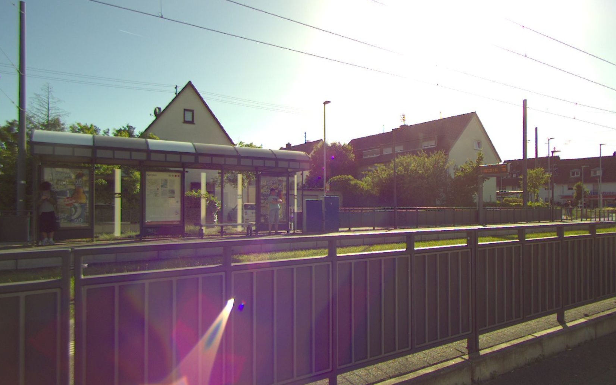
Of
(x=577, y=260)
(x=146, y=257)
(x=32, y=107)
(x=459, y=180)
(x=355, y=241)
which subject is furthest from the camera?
(x=459, y=180)

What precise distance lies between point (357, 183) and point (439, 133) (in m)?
14.6

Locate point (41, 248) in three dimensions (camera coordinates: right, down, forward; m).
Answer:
(-6.22, 1.25, 8.50)

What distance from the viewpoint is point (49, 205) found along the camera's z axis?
10.3 meters

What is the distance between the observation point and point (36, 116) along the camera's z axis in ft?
82.4

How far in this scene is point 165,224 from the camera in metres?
12.4

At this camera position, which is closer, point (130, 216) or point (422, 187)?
point (130, 216)

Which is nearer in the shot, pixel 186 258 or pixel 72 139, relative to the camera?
pixel 186 258

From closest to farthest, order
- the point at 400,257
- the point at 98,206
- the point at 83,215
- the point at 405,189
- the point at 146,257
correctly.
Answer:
1. the point at 146,257
2. the point at 400,257
3. the point at 83,215
4. the point at 98,206
5. the point at 405,189

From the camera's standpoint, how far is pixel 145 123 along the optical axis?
83.3ft

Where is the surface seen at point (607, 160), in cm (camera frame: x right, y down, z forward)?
(6021, -618, 7464)

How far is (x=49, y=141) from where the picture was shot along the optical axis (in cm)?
940

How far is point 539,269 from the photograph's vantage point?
12.0 ft

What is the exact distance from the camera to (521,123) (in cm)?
3508

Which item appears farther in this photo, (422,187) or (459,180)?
(459,180)

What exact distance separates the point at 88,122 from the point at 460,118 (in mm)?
39185

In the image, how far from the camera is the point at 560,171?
79.9 metres

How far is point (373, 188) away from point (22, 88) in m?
26.5

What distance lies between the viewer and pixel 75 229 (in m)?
11.1

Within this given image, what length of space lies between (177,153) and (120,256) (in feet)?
10.9

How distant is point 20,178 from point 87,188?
376 inches

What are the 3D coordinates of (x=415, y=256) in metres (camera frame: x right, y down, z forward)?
(2.62, 1.50, 8.94)

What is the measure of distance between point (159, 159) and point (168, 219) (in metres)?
1.99
